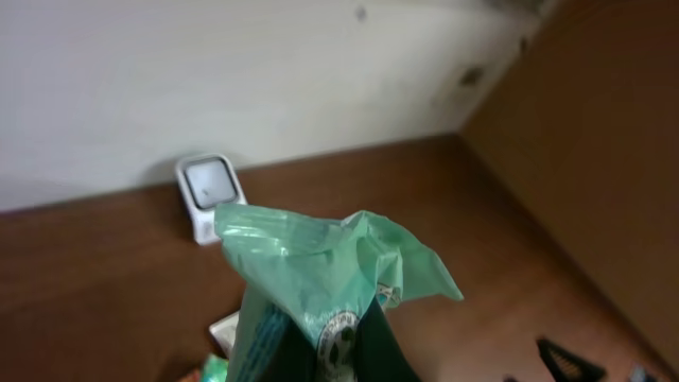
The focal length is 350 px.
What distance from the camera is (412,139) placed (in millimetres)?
979

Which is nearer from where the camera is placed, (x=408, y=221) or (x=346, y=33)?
(x=346, y=33)

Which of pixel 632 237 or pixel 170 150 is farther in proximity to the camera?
pixel 632 237

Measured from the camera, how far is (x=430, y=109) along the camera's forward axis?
0.91 m

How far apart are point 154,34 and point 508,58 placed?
2.774ft

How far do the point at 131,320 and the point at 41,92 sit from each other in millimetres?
306

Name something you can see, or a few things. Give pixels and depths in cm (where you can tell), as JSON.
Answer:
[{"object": "scanner", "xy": [208, 193], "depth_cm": 54.9}, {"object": "green packet", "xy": [317, 277]}]

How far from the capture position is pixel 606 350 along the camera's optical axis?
2.430 feet

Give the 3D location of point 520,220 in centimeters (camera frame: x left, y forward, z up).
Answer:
(-48.6, 92.3, -7.7)

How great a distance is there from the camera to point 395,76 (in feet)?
2.36

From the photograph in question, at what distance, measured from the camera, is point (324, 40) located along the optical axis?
549 millimetres

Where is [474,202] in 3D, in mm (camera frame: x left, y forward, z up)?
(-354, 902, -28)

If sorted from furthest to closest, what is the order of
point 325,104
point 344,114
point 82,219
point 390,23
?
point 344,114 → point 325,104 → point 390,23 → point 82,219

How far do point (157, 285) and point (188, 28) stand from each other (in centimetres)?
36.0

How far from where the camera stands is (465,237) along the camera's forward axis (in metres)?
0.81

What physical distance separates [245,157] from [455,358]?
536mm

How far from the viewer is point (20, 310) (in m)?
0.43

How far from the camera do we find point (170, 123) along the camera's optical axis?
0.52 metres
